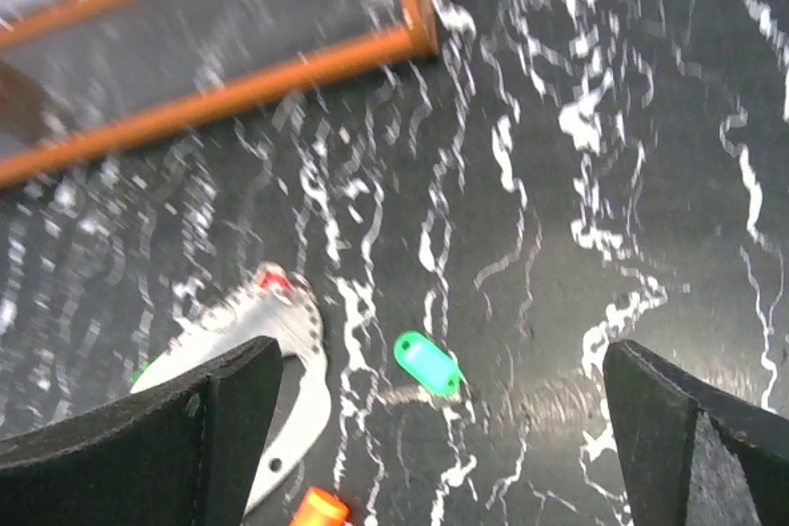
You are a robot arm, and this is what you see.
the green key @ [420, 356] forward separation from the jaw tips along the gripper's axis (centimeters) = 10.9
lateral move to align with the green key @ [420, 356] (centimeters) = left 2.1
